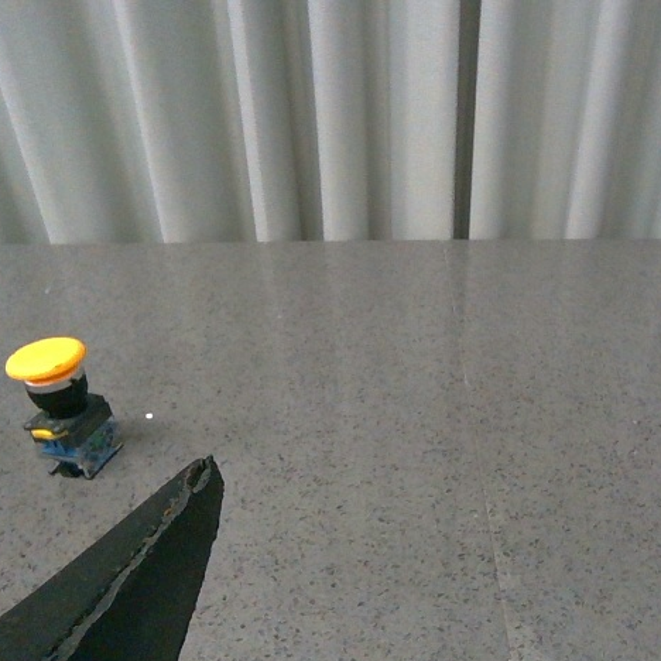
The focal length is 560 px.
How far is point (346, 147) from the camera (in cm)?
65.0
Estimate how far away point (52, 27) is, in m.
0.606
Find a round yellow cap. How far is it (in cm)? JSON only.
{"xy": [51, 359], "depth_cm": 30.8}
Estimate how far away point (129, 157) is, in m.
0.694
